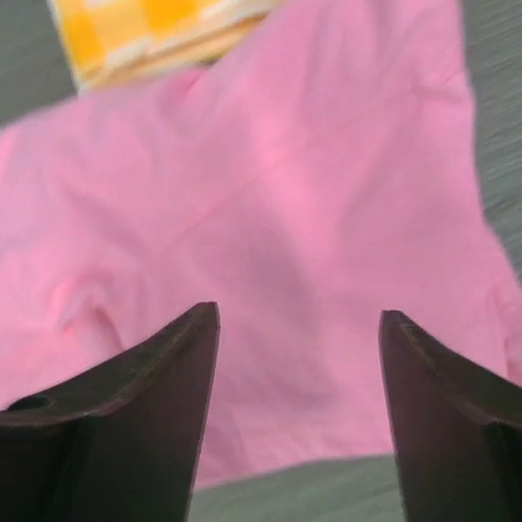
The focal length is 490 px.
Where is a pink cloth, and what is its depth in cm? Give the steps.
Pixel: (288, 184)
Opposite edges: (146, 83), (269, 469)
Apparent size = √((269 − 146)² + (469 − 83)²) = 405 px
True size ≈ 21.6 cm
Depth = focal length × true size ÷ apparent size = 490 × 21.6 ÷ 405 = 26.1 cm
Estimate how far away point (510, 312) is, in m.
0.25
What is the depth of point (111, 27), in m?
0.25
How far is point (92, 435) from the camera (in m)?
0.06
